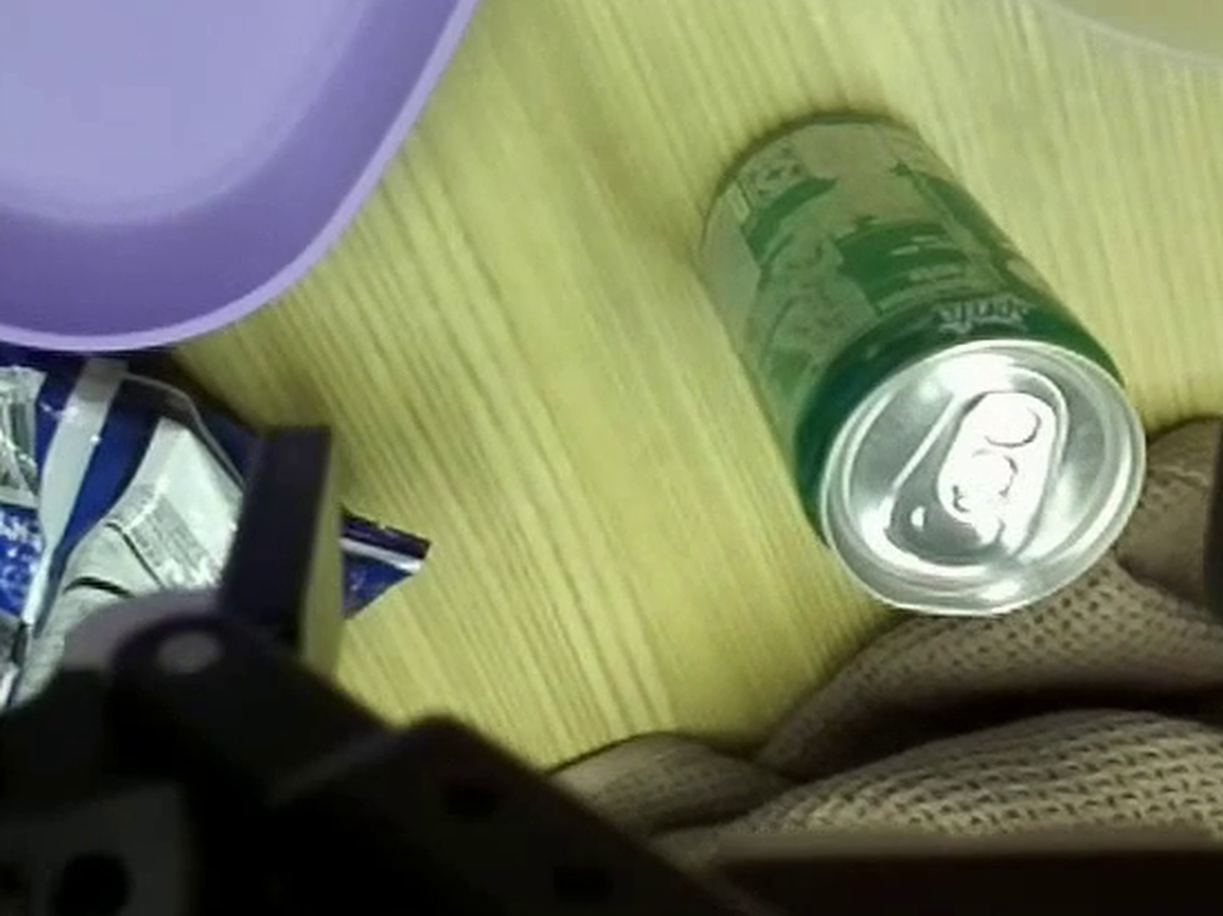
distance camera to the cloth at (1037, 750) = 36 centimetres
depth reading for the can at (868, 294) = 28 centimetres
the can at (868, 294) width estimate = 5 centimetres
